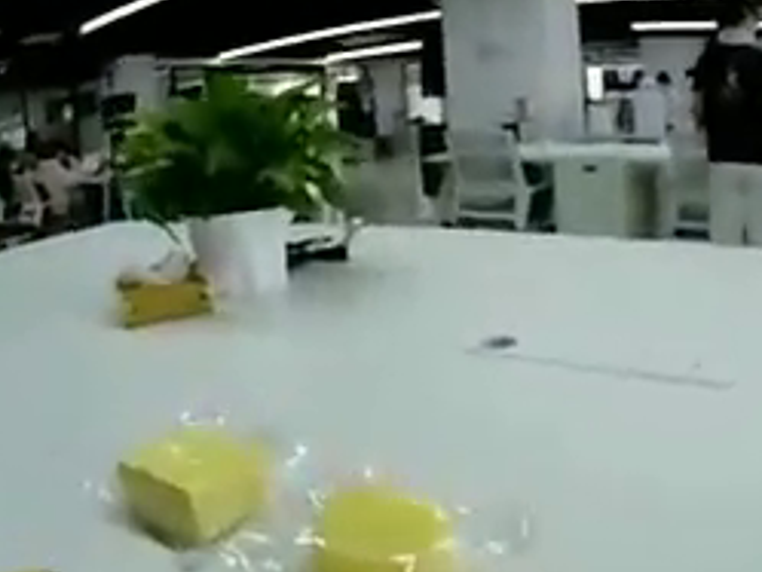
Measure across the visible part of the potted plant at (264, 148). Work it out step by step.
Actual size ≈ 27.4 cm
Edges: (185, 228), (317, 96)
Apparent size = √((317 - 185)² + (228 - 96)²) = 187 px
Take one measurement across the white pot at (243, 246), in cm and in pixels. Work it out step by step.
Actual size ≈ 13.6 cm
Edges: (194, 252), (286, 252)
Apparent size = 286 - 194 = 92 px
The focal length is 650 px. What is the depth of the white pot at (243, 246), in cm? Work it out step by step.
Depth = focal length × actual size / apparent size = 650 × 13.6 / 92 = 96.1 cm
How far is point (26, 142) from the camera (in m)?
5.146
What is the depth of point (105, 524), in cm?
39.0
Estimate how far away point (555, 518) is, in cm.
38.3
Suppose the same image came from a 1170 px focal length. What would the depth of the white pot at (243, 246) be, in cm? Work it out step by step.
Depth = focal length × actual size / apparent size = 1170 × 13.6 / 92 = 173.0 cm
